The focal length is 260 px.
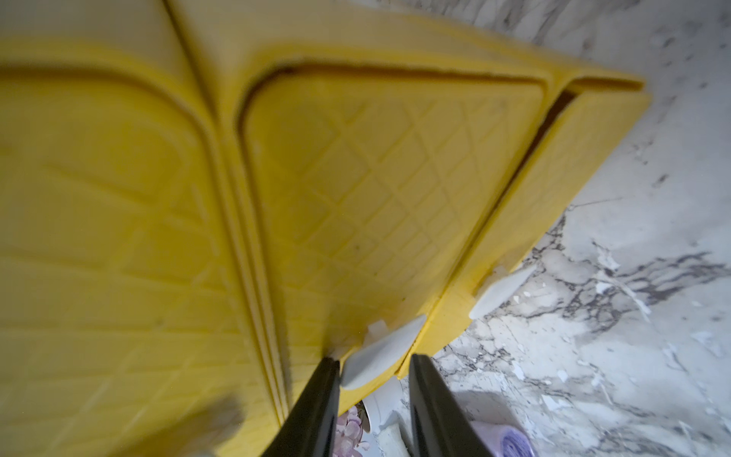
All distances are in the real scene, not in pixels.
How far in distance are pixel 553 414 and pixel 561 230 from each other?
0.12 m

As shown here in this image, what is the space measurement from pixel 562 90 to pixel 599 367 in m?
0.15

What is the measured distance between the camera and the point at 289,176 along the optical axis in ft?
0.14

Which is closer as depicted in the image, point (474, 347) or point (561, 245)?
point (561, 245)

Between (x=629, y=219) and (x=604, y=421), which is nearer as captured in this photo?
(x=629, y=219)

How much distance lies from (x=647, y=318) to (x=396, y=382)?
0.29m

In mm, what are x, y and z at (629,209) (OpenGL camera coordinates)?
(118, 7, -115)

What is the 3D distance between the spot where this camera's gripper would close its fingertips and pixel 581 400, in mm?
147

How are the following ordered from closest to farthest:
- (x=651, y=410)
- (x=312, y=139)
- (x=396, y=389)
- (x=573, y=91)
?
(x=312, y=139) < (x=573, y=91) < (x=651, y=410) < (x=396, y=389)

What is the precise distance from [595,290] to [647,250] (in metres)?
0.03

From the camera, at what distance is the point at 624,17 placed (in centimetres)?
10.3

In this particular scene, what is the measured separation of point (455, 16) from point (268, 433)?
0.759 ft

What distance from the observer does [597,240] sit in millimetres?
127

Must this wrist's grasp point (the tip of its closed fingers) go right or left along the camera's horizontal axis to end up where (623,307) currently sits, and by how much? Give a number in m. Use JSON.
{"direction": "right", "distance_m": 0.125}

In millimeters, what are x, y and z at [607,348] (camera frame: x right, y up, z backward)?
(127, -60, -135)

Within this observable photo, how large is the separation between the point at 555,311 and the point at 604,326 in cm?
2.3

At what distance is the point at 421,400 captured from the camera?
7.0 centimetres

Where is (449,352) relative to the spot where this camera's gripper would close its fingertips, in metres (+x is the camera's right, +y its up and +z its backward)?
(0.078, -0.061, -0.150)

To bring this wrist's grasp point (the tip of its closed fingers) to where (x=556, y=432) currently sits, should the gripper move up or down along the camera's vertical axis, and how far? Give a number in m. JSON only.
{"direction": "down", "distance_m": 0.077}

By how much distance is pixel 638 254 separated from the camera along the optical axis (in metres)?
0.12

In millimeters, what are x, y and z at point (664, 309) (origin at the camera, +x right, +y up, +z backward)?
(132, -34, -113)

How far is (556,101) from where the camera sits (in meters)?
0.07

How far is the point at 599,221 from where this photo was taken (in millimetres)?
125

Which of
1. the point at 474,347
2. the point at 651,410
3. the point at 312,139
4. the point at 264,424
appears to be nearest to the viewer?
the point at 312,139

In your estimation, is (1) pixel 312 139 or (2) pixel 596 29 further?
(2) pixel 596 29

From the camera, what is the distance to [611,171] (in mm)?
117

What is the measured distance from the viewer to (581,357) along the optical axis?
14.6cm
